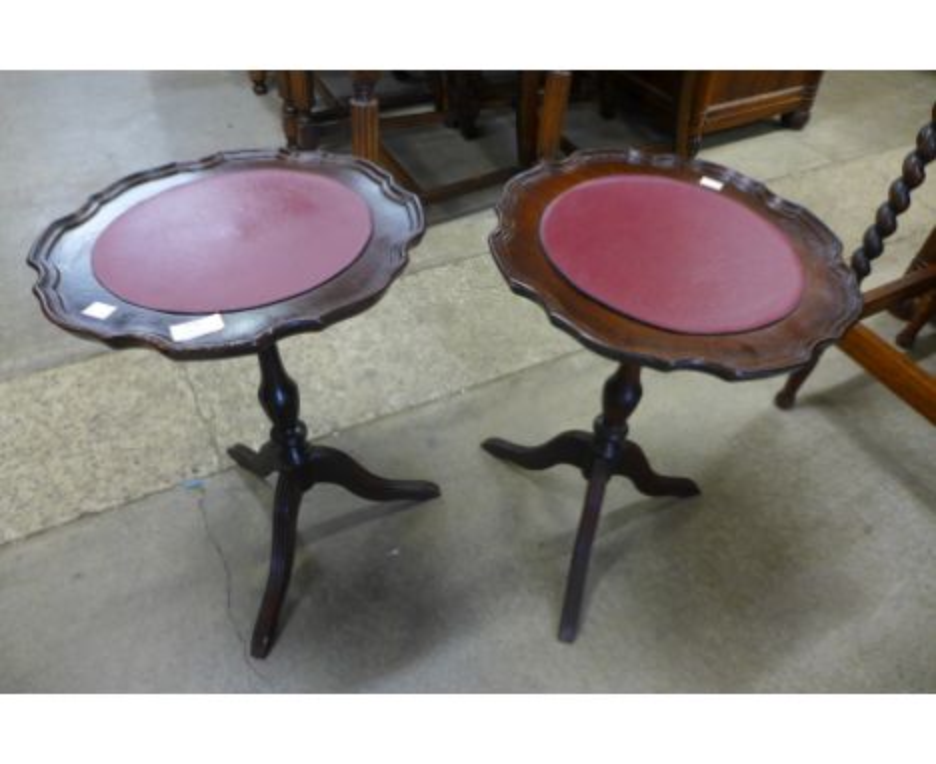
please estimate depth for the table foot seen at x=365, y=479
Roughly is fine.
Around 1.3 m.

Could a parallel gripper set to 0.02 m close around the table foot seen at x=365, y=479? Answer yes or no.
No.

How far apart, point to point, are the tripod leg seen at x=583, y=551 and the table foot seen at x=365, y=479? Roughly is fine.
Around 0.3 m.

